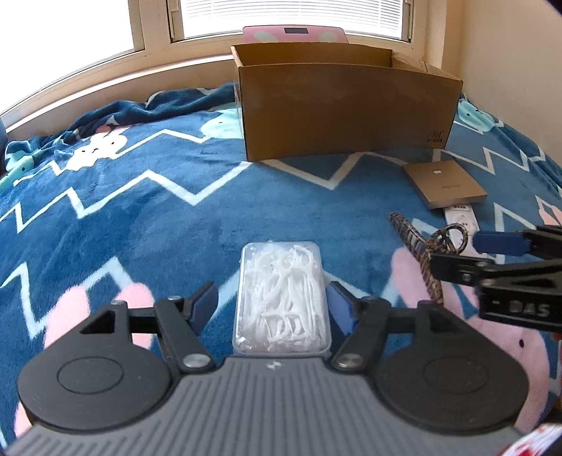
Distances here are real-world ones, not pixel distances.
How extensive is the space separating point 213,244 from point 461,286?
0.748 feet

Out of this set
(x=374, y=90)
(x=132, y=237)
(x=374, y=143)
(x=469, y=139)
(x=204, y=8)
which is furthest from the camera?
(x=204, y=8)

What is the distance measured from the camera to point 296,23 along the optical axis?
1.838ft

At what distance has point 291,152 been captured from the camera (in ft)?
1.096

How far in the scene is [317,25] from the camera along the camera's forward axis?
22.39 inches

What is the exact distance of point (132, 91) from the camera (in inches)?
19.88

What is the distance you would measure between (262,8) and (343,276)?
69.2 centimetres

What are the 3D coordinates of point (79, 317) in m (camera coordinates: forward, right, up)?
(0.170, -0.169, -0.083)

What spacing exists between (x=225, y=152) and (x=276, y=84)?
130 millimetres

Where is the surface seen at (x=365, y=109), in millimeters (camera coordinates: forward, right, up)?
(302, 118, 145)

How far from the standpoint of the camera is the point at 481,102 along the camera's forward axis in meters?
0.528

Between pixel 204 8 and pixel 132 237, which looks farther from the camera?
pixel 204 8

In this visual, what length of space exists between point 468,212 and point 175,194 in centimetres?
33.8

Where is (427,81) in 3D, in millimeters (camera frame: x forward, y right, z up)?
(276, 212, 194)

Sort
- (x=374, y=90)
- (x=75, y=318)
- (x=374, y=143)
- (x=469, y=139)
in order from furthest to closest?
(x=469, y=139) > (x=374, y=143) > (x=374, y=90) > (x=75, y=318)

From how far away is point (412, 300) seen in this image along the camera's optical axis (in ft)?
0.587

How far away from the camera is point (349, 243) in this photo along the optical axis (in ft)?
0.745

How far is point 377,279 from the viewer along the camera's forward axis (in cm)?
19.7

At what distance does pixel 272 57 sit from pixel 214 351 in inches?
18.52

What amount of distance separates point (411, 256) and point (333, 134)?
18.9 cm

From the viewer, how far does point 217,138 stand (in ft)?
1.305

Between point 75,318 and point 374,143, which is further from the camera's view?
point 374,143

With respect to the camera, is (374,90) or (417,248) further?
(374,90)
